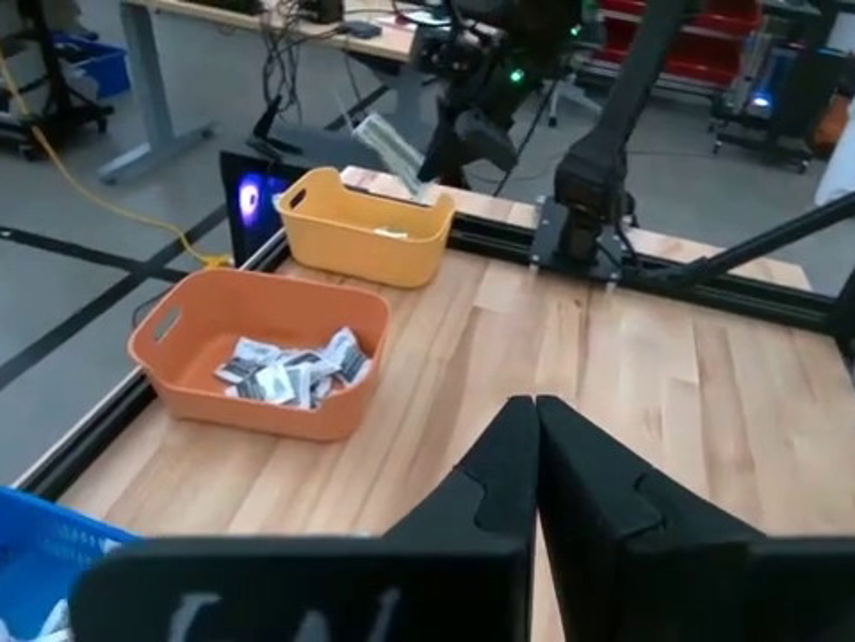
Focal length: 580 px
### Would the gripper, opening to 400 millimeters, be too small for the orange bin seen at (228,304)?
no

### right or left: where does the yellow bin seen at (367,238) have to go to get to the orange bin seen at (228,304)?
left

